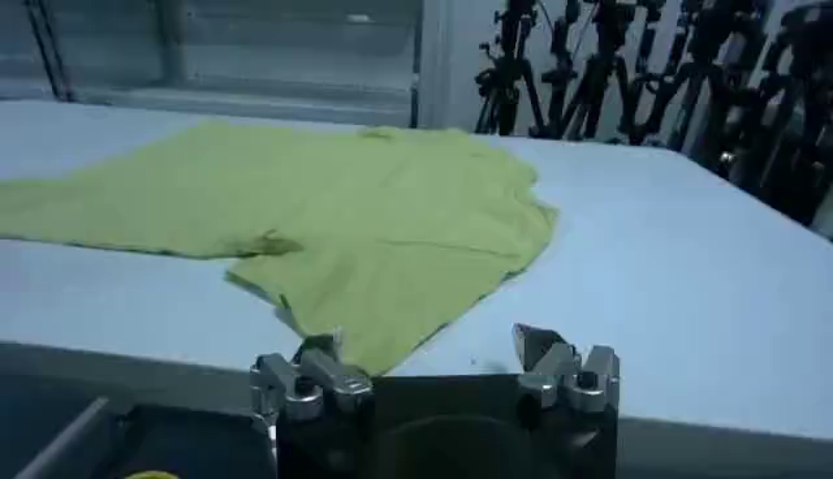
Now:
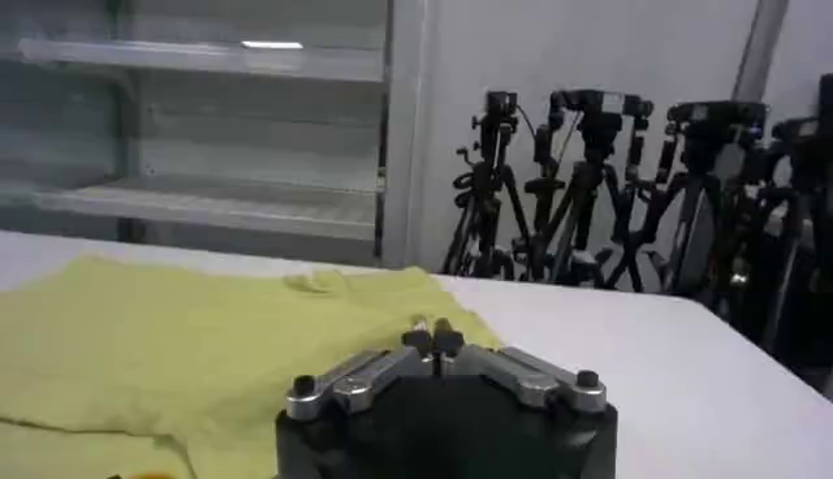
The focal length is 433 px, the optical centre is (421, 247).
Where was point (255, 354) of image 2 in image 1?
[358, 167]
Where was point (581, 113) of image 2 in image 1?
[597, 6]
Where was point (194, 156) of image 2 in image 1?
[235, 59]
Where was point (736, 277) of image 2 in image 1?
[725, 155]
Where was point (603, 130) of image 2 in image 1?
[617, 22]
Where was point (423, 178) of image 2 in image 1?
[446, 77]
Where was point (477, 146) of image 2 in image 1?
[498, 40]
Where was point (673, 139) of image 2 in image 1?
[684, 31]
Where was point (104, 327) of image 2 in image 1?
[250, 155]
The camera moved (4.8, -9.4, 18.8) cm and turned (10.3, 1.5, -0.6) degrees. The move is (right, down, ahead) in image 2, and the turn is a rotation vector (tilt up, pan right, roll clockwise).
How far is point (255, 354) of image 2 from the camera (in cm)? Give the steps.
Same point in image 1: (358, 167)
Lens distortion: small
With the camera's turn undone = (358, 167) rotated by (-10.3, -1.5, 0.6) degrees = (348, 245)
Parallax in y = 245 - 354 = -109 px
Pixels from centre = 245 - 247 = -2 px
Depth = (focal length * move down - pixels from centre * move ahead) / parallax = (433 * (-9.4) - (-2) * 18.8) / (-109) = (-4070.2 - (-37.6)) / (-109) = -4032.6 / (-109) = 37.0 cm
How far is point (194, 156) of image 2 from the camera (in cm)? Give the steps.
Same point in image 1: (235, 59)
Lens distortion: small
With the camera's turn undone = (235, 59) rotated by (-10.3, -1.5, 0.6) degrees = (234, 142)
Parallax in x = 234 - 194 = 40 px
Pixels from centre = 234 - 421 = -187 px
Depth = (focal length * move right - pixels from centre * move ahead) / parallax = (433 * 4.8 - (-187) * 18.8) / 40 = (2078.4 - (-3515.6)) / 40 = 5594 / 40 = 139.8 cm
